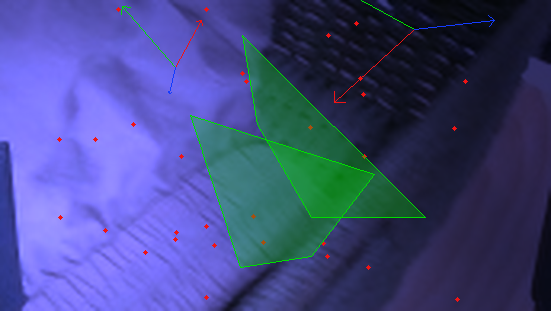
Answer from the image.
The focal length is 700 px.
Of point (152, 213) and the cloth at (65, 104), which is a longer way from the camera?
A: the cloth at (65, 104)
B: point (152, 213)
A
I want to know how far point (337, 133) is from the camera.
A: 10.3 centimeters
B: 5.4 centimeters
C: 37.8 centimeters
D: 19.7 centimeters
C
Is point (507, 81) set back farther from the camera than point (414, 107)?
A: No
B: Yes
A
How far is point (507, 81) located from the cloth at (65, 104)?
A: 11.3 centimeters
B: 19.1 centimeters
B
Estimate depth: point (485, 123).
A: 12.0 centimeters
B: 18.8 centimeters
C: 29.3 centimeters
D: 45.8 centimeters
C
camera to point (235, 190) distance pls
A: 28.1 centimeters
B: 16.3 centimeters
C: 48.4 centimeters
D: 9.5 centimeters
A
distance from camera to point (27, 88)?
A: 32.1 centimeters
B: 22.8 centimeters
A
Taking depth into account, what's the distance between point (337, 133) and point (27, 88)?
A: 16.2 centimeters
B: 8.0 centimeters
A
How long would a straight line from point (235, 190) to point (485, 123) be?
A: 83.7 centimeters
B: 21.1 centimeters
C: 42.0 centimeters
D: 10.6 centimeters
D
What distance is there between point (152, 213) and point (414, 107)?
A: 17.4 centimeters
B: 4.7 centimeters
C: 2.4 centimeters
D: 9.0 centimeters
A
